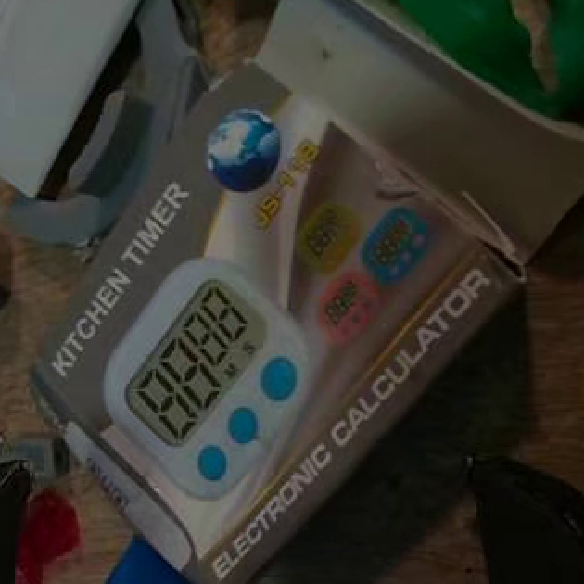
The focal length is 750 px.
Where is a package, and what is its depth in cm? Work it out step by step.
Pixel: (286, 286)
Edges: (102, 481), (390, 158)
Apparent span = sqrt((390 - 102)^2 + (481 - 158)^2) = 433 px
Actual span: about 7.5 cm
Distance = focal length * actual span / apparent span = 750 * 7.5 / 433 = 13.0 cm
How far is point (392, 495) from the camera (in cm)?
13.8
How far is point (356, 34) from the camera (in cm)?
13.2
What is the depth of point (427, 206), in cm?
11.0
